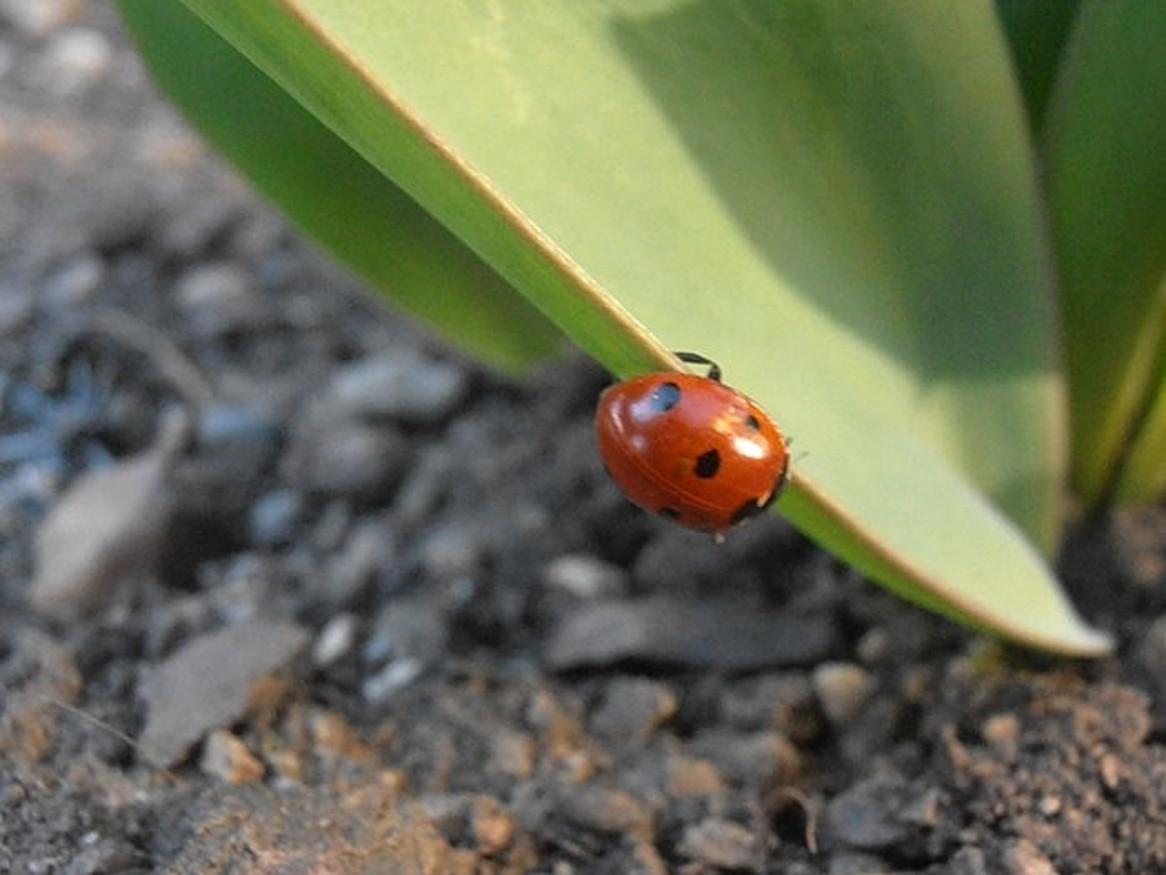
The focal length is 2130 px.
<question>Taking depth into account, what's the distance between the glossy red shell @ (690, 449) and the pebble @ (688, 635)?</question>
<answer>1.4 centimeters</answer>
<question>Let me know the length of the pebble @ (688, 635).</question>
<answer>1.1 centimeters</answer>
